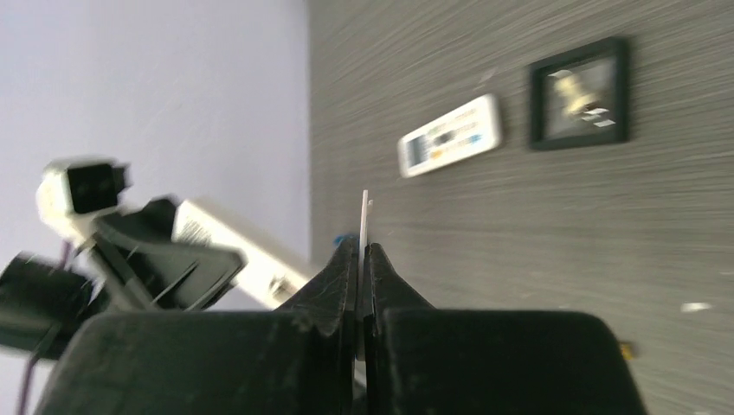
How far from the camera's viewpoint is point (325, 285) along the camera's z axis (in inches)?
3.86

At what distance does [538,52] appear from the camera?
0.308m

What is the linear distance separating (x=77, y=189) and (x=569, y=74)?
0.383 metres

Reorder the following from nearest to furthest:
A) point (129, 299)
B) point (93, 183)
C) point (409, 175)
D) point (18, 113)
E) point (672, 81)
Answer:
1. point (672, 81)
2. point (129, 299)
3. point (93, 183)
4. point (409, 175)
5. point (18, 113)

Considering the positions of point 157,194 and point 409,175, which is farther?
point 157,194

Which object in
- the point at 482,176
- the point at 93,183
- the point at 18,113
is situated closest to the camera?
the point at 93,183

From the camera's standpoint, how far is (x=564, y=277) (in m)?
0.291

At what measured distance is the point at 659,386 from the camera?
239 mm

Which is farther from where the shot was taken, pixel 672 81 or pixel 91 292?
pixel 91 292

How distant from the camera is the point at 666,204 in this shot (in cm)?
23.4

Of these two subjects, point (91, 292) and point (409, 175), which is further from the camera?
point (409, 175)

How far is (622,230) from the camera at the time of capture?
25.6 cm

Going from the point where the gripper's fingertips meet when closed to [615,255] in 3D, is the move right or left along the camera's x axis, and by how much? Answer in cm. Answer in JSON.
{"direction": "right", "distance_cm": 17.6}

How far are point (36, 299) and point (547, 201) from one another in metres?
0.413

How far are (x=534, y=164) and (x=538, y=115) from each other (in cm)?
4.2

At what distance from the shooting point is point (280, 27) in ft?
2.528

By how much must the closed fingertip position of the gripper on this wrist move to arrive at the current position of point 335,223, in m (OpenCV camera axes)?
(-0.053, 0.008, 0.478)

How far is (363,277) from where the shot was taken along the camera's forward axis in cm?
10.5

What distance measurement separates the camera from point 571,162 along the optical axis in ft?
0.937

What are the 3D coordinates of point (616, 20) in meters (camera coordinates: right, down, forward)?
(0.172, -0.131, 0.257)

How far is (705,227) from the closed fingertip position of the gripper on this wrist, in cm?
21.3

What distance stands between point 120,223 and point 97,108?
1.490ft

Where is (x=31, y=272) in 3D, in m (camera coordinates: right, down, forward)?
(-0.269, 0.051, 0.295)

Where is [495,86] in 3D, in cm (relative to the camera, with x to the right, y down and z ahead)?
(11.7, -11.4, 34.5)

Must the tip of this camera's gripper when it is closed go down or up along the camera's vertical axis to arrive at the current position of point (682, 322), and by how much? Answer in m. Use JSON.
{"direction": "down", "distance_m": 0.054}

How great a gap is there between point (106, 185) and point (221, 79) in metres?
0.465

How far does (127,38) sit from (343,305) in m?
0.743
